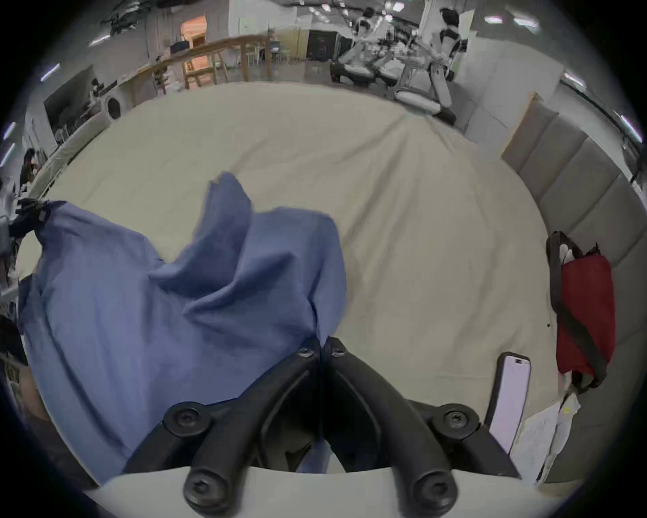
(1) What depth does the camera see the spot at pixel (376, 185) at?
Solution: 23cm.
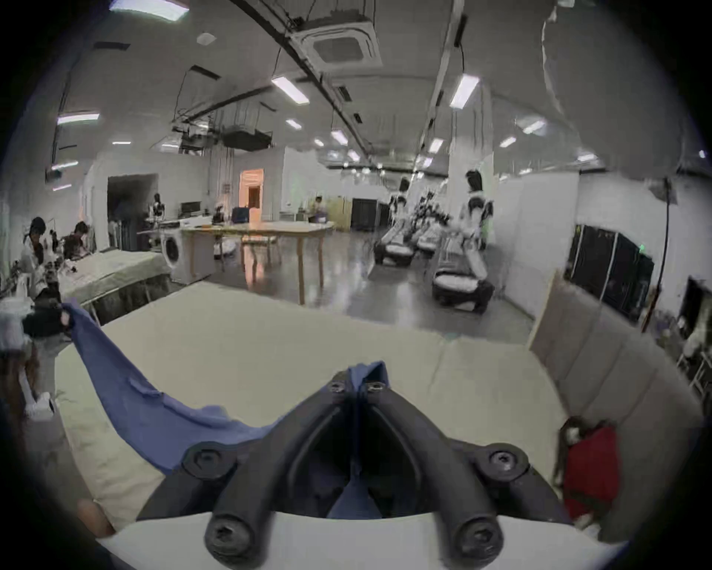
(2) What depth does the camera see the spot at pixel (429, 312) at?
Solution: 211cm.
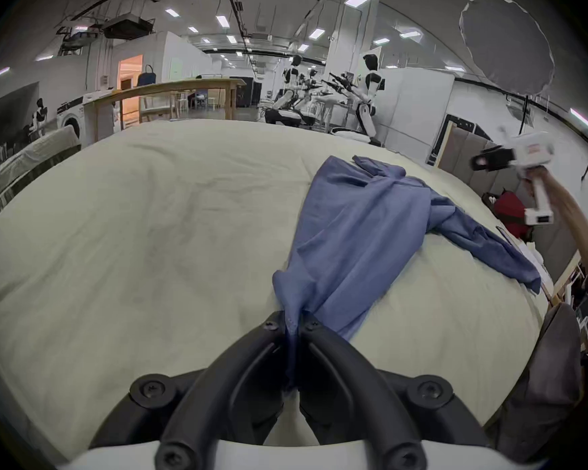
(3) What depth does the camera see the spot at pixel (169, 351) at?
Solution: 9cm.
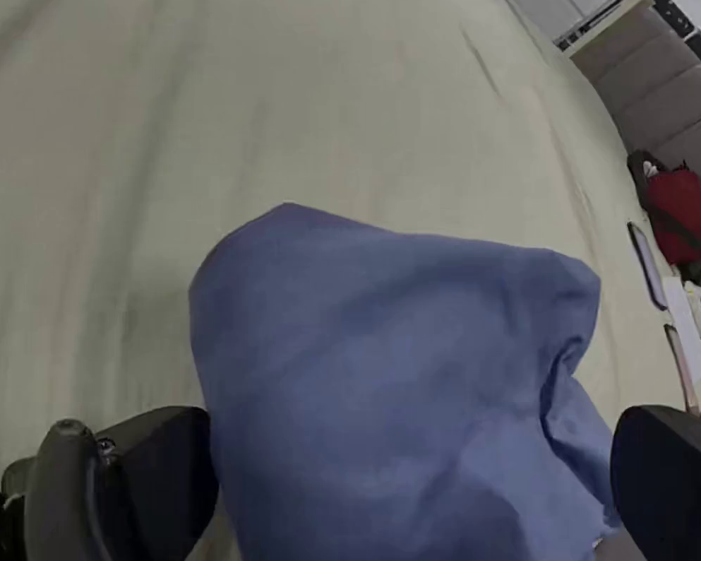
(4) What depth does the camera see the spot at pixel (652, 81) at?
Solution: 81cm.
